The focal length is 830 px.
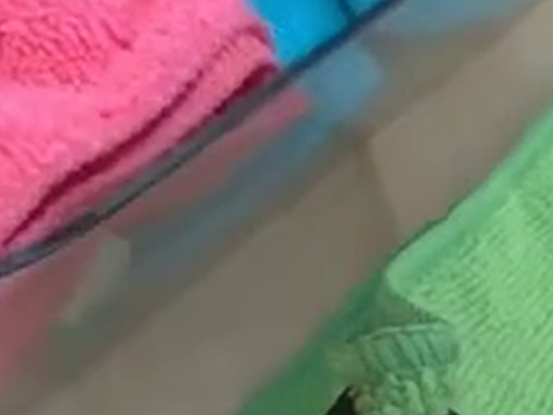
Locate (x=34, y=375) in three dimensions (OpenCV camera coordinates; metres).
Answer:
(-0.054, 0.038, 0.187)

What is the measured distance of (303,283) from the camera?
0.19 metres

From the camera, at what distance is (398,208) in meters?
0.20

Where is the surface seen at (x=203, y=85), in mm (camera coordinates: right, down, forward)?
(-11, -19, 132)

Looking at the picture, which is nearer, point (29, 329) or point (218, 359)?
point (29, 329)

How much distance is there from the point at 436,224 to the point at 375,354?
0.314 feet

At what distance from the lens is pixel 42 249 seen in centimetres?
10.6

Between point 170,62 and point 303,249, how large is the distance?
0.244 ft

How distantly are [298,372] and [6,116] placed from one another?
0.09 metres

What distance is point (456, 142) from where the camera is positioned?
0.673 ft

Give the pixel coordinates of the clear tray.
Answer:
(272, 134)

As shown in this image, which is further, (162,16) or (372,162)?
(372,162)

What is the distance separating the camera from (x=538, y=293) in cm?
18.1

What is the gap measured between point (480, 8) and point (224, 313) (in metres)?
0.09

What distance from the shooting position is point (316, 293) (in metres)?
0.19

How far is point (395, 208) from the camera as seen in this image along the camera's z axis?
200 mm

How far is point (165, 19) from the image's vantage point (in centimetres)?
14.1
